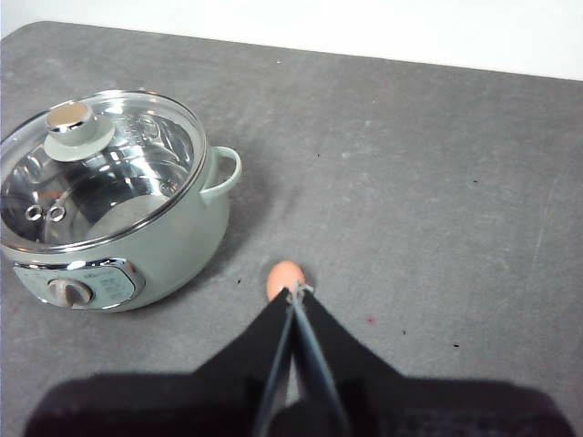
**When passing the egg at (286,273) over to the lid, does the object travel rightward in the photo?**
No

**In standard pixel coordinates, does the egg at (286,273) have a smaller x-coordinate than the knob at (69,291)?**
No

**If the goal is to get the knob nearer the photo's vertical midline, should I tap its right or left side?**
Left

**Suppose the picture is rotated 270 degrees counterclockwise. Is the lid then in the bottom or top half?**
Top

